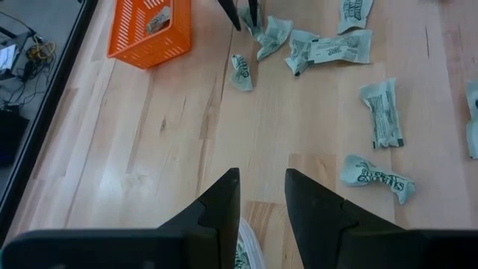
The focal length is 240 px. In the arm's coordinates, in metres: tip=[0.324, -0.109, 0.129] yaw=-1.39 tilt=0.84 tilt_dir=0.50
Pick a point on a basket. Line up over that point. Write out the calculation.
Basket: at (143, 49)
Going straight down, the gripper lands at: (299, 213)
Gap right in the image ≈ -0.181 m
Gap up in the image ≈ 0.216 m
Image right, in the arm's axes = (cos(yaw), sin(yaw)) = (cos(-1.39), sin(-1.39)) = (0.180, -0.984)
Image up, in the arm's axes = (-sin(yaw), cos(yaw)) = (0.984, 0.180)
Move = gap right · image right + gap up · image up = -0.181 · (0.180, -0.984) + 0.216 · (0.984, 0.180) = (0.180, 0.217) m
New position = tip + move = (0.324, -0.109) + (0.180, 0.217) = (0.504, 0.108) m
Distance to move = √(0.180² + 0.217²) = 0.282 m
Lined up to begin with (within 0.02 m)? 0.282 ≥ 0.02, so no
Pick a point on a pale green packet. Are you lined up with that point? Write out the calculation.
Pale green packet: at (377, 93)
Going straight down, the gripper lands at: (299, 213)
Gap right in the image ≈ 0.082 m
Gap up in the image ≈ 0.098 m
Image right, in the arm's axes = (cos(yaw), sin(yaw)) = (cos(-1.39), sin(-1.39)) = (0.180, -0.984)
Image up, in the arm's axes = (-sin(yaw), cos(yaw)) = (0.984, 0.180)
Move = gap right · image right + gap up · image up = 0.082 · (0.180, -0.984) + 0.098 · (0.984, 0.180) = (0.111, -0.063) m
New position = tip + move = (0.324, -0.109) + (0.111, -0.063) = (0.435, -0.172) m
Distance to move = √(0.111² + (-0.063)²) = 0.128 m
Lined up (within 0.02 m)? 0.128 ≥ 0.02, so no
